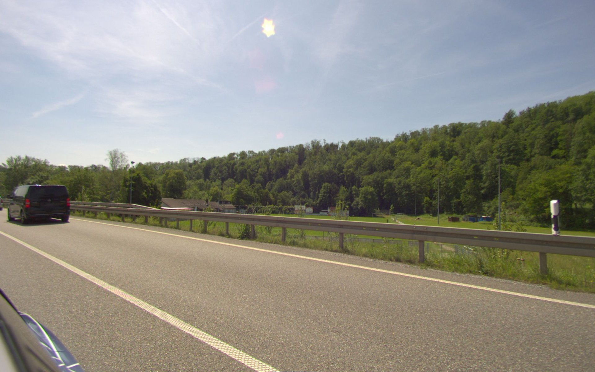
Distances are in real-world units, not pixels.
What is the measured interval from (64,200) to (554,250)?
17721mm

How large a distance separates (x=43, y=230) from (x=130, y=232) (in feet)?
13.9

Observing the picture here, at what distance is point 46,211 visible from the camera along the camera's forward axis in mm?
14001

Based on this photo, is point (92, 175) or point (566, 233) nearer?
point (566, 233)

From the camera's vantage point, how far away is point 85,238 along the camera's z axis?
10261 millimetres

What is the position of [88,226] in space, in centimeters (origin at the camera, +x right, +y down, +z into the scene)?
(-951, 188, 1437)

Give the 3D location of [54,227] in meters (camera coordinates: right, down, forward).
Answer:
(-10.95, 1.88, 14.17)

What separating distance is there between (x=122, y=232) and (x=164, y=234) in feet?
6.48

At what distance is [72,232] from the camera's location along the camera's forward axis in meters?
12.1

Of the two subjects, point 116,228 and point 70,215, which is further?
point 70,215

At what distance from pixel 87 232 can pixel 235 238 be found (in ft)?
146

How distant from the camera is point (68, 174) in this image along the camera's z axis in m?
71.9

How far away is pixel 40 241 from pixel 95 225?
516 centimetres

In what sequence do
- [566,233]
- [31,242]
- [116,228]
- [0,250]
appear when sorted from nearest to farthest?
[566,233] < [0,250] < [31,242] < [116,228]

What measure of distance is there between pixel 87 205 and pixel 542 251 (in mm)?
22919

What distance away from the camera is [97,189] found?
232 feet

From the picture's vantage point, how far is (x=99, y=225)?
48.1 ft

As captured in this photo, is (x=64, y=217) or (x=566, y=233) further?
(x=64, y=217)

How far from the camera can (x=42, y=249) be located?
8321mm

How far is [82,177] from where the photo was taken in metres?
68.5

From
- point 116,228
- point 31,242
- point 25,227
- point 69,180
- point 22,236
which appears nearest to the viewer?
point 31,242

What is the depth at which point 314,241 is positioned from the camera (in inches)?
2097

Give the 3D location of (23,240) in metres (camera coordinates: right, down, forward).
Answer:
(-8.87, 1.76, 10.17)
